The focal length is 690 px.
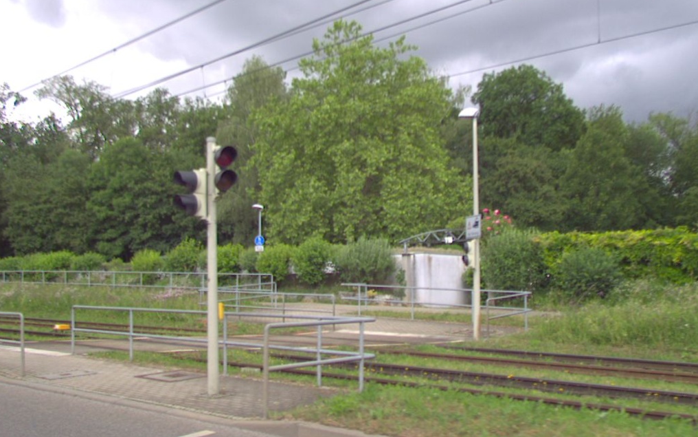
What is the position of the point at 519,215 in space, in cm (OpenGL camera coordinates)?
(1436, 20, -5866)

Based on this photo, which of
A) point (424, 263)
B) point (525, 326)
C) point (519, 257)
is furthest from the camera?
point (424, 263)

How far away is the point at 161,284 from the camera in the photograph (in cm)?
3392

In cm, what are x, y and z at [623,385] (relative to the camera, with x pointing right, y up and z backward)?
(409, -242, -1026)

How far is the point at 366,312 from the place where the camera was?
22.7m

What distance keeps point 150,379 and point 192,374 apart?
66 centimetres

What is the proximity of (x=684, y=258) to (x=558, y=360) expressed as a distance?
914 cm

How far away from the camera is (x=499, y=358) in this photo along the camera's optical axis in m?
13.8

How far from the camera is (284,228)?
1837 inches

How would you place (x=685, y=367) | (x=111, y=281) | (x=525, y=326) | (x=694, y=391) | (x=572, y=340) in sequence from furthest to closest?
(x=111, y=281), (x=525, y=326), (x=572, y=340), (x=685, y=367), (x=694, y=391)

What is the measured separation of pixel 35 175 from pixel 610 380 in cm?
7959

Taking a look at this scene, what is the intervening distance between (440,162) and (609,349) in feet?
120

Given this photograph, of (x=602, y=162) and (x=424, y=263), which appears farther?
(x=602, y=162)

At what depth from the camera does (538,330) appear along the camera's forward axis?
58.0ft

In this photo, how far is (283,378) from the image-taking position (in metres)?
10.2

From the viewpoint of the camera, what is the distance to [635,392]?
893cm

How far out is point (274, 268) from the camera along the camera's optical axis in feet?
93.7

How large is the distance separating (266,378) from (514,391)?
3.55 m

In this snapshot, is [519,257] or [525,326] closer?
[525,326]

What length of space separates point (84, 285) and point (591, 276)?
1086 inches

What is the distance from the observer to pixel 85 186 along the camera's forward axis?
70360mm

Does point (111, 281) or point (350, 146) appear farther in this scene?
point (350, 146)

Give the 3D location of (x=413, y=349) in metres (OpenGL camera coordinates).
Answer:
(1.40, -2.77, -14.80)
